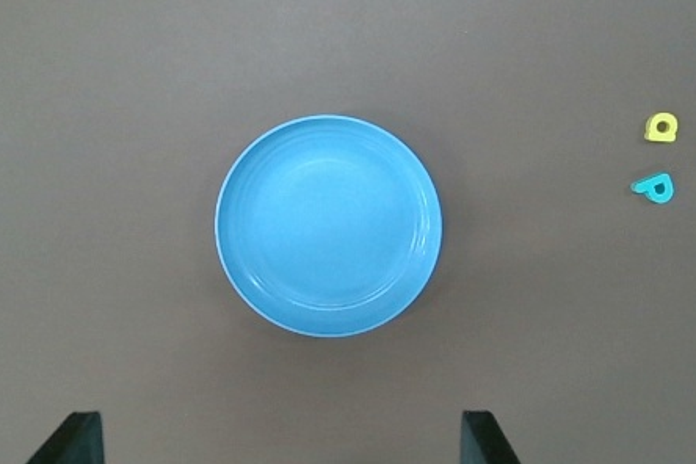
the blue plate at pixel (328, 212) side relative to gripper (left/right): right
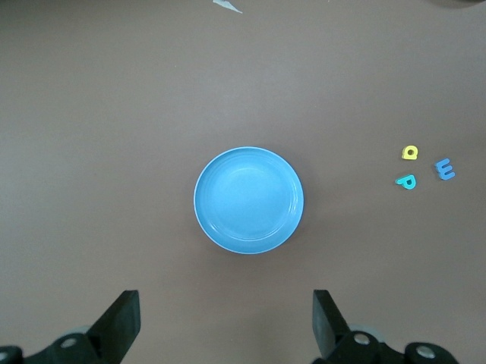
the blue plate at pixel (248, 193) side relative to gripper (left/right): right
